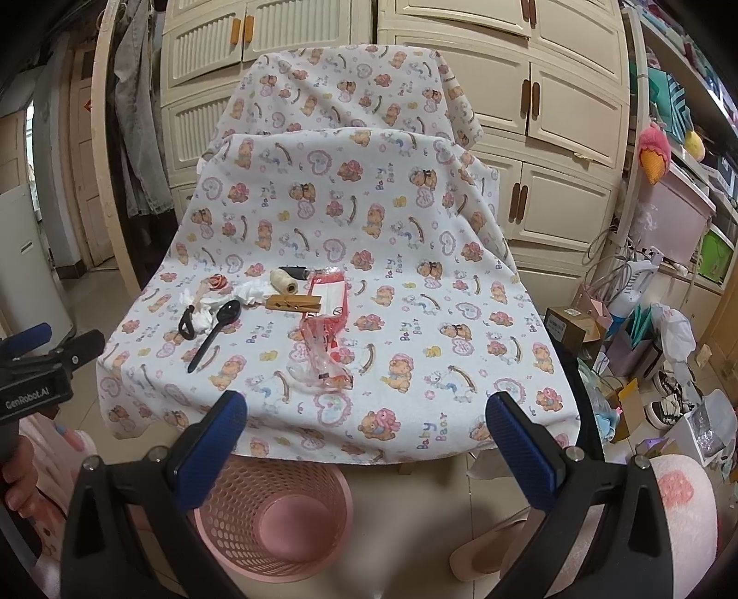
### need distance the spot at (x=360, y=160) to the spot at (x=260, y=335)
Report lengths in inches.
Estimated: 9.9 in.

### need distance the spot at (x=224, y=121) to the spot at (x=435, y=198)
Report lengths in inches.
Estimated: 18.0 in.

### need distance the spot at (x=317, y=177) to the spot at (x=243, y=108)
Report lengths in inches.
Estimated: 12.2 in.

### Find the depth of the spot at (x=260, y=335). Report lengths in inches.
About 11.5 in.

### Estimate how far from the lens the spot at (x=360, y=160) is. Report lengths in inches.
Its depth is about 13.0 in.

### Camera distance of the spot at (x=224, y=121)? Report lengths in inches.
16.8 in from the camera.

